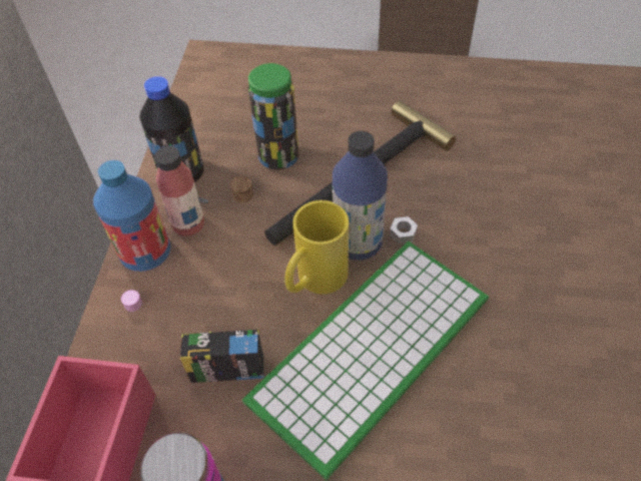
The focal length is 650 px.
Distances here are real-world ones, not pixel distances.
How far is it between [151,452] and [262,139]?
1.529 feet

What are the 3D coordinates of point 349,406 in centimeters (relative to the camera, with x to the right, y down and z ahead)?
(3.2, 18.5, 72.0)

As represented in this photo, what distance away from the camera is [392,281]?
32.31 inches

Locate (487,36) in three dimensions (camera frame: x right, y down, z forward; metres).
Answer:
(0.648, -0.791, 2.487)

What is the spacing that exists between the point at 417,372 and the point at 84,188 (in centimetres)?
100.7

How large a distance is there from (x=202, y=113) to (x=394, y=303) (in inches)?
18.18

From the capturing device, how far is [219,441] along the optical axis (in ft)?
2.357

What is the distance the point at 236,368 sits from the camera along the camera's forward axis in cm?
73.6

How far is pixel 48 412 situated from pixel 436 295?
0.458 meters

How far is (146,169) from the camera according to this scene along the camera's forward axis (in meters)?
0.968

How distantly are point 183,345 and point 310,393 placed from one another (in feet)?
0.497

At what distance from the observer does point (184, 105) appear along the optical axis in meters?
0.871

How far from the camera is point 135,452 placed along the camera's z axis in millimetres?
707

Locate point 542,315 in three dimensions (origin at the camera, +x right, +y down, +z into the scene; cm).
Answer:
(27.8, 9.4, 80.0)

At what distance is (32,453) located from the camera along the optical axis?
658 millimetres

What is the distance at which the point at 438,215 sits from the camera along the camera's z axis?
90.0 cm

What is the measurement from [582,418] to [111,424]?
0.529m

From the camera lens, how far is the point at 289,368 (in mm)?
750
